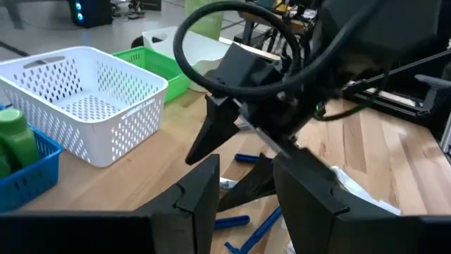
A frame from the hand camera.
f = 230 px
Prompt: Work out how far left or right the green bottle at x=16, y=132 is from the claw. In cm, please. Digits only. Count left as positive.
Response: 21.2

Prompt: How far in front of the tool tip does the green bottle at x=16, y=132 sit along the gripper's pointing direction, ignoring sideways offset in cm? Digits only.
Response: 10.5

